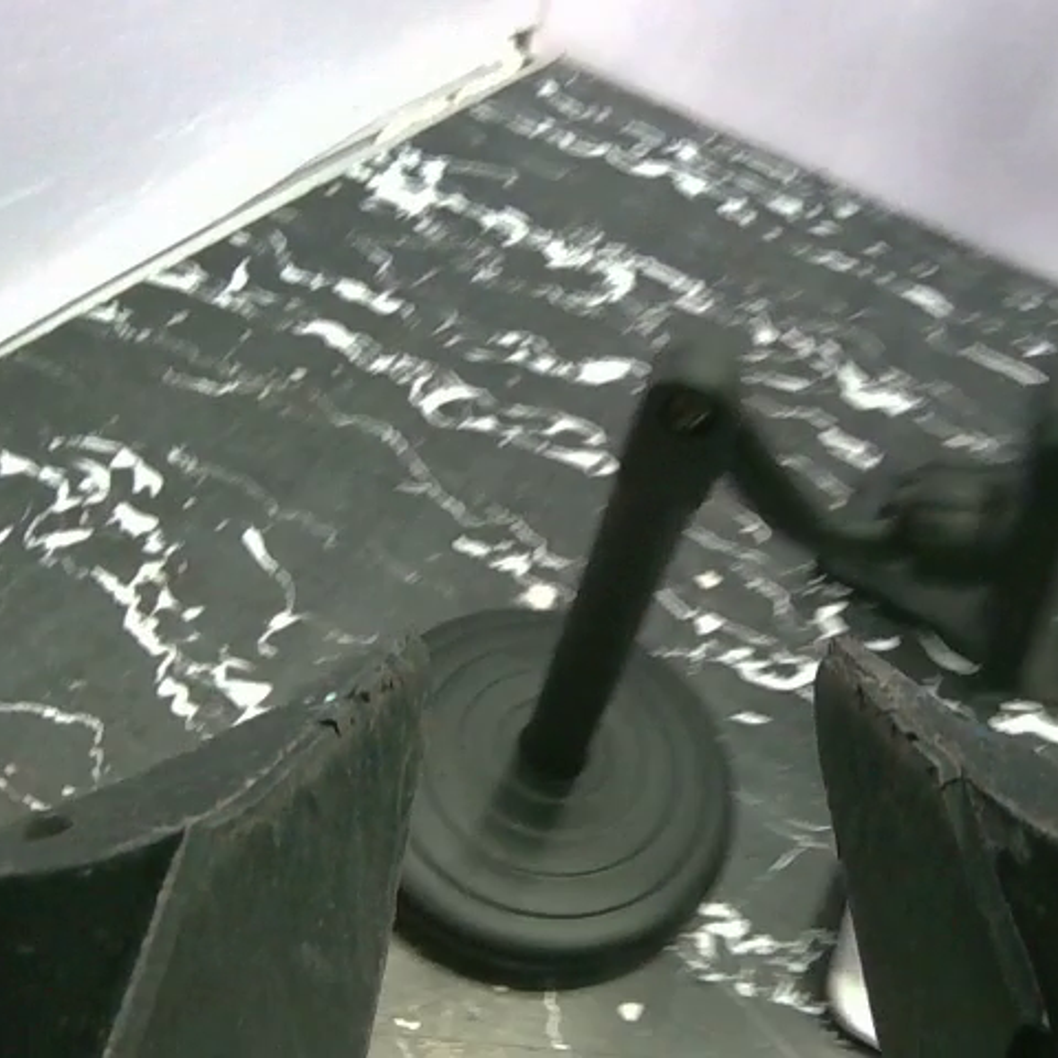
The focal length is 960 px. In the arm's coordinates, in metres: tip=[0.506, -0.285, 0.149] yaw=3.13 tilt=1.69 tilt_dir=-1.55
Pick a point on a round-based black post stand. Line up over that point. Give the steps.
Round-based black post stand: pixel (571, 803)
Going straight down, the gripper lands at: (492, 964)
Gap right in the picture ~ 0.017 m
Gap up in the picture ~ 0.042 m
Picture right, in the arm's axes = (cos(yaw), sin(yaw)) = (cos(3.13), sin(3.13)) = (-1.000, 0.012)
Picture up, in the arm's axes = (-sin(yaw), cos(yaw)) = (-0.012, -1.000)
Move = gap right * picture right + gap up * picture up = 0.017 * (-1.000, 0.012) + 0.042 * (-0.012, -1.000) = (-0.018, -0.042) m
New position = tip + move = (0.506, -0.285) + (-0.018, -0.042) = (0.488, -0.327) m
Distance to move = sqrt((-0.018)**2 + (-0.042)**2) = 0.046 m
Lined up to begin with (within 0.02 m)? 0.046 >= 0.02, so no
